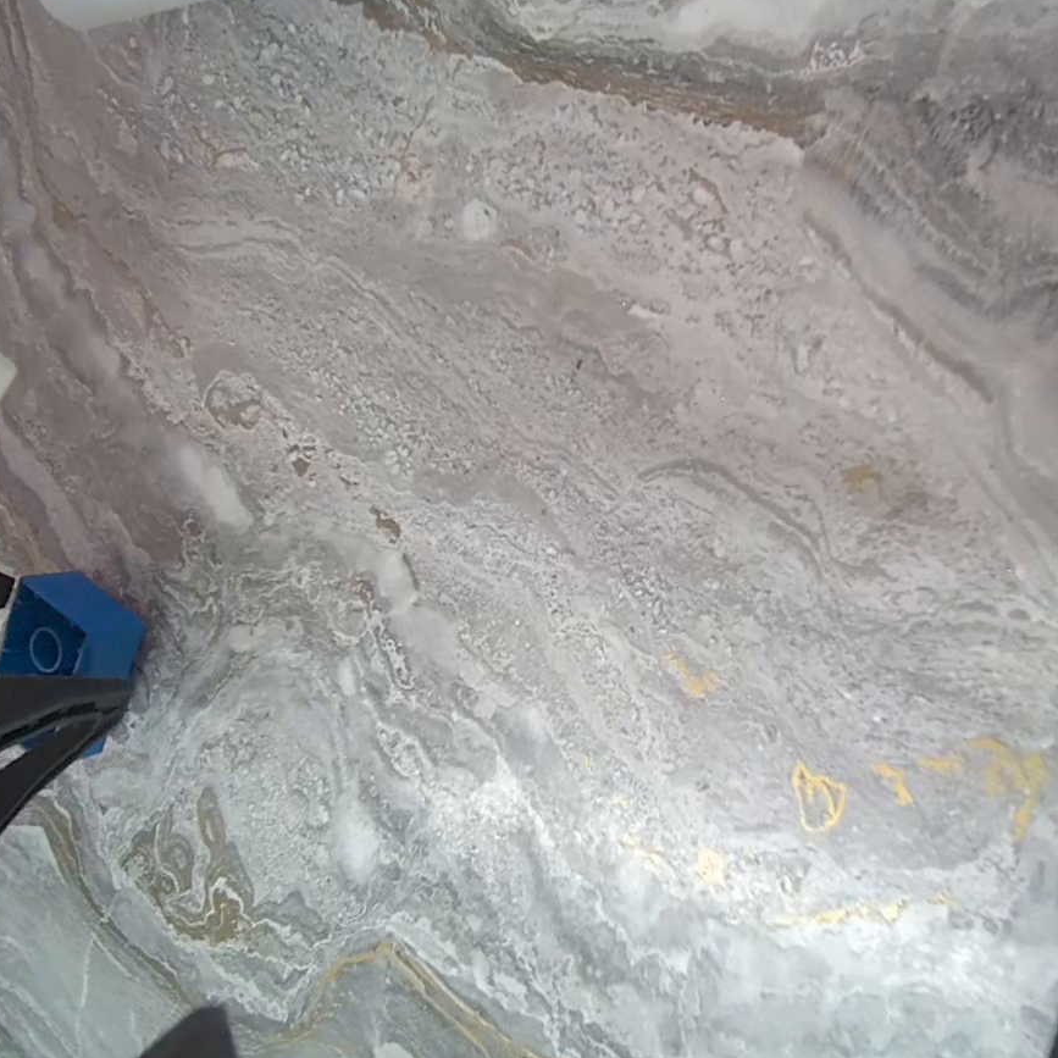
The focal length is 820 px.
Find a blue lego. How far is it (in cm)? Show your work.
Position in the image: (72, 635)
Edges: (6, 623), (145, 625)
Span in pixels = sqrt((145 - 6)^2 + (625 - 623)^2) = 139 px
Actual span: about 4.2 cm
Distance = focal length * actual span / span in pixels = 820 * 4.2 / 139 = 24.8 cm
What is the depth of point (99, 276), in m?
0.261
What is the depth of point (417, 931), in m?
0.247
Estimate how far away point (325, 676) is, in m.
0.249
